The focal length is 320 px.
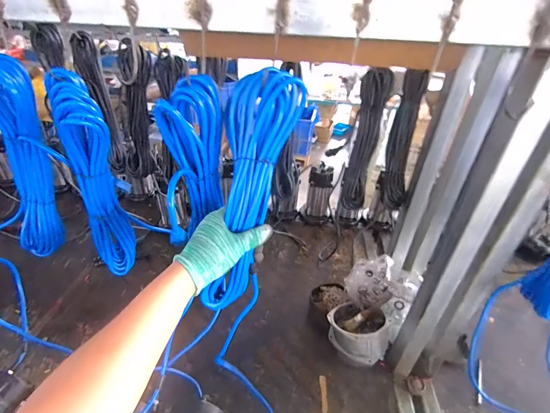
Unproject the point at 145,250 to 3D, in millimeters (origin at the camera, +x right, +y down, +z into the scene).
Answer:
(-475, 158, 1126)

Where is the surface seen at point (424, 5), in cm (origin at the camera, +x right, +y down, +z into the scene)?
(17.2, -23.4, 38.1)

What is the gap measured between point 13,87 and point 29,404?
0.402 m

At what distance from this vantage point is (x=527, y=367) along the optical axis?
2.780ft

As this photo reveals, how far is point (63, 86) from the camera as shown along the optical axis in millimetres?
416

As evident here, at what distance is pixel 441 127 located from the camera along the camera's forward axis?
2.235ft

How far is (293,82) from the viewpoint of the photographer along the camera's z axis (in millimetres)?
399

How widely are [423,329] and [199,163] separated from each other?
56.9 cm

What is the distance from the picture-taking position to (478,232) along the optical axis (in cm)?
53.7

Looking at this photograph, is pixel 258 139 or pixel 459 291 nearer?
pixel 258 139

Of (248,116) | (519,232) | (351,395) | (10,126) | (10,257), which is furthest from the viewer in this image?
(10,257)

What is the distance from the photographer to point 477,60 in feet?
1.966

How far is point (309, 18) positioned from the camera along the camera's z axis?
39.6 centimetres

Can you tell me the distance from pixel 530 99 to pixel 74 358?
0.621m

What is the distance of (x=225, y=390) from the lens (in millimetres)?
728

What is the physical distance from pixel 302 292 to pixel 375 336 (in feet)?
1.082

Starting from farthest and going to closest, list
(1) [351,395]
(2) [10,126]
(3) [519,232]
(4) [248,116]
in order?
(1) [351,395] → (3) [519,232] → (2) [10,126] → (4) [248,116]

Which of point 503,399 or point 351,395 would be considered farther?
point 503,399

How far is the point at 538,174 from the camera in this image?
50.2cm

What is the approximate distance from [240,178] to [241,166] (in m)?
0.017

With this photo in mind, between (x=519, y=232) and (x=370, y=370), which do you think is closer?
(x=519, y=232)

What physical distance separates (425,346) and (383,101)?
1.825ft

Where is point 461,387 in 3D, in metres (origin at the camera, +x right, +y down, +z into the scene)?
(0.437, 0.428, 0.780)
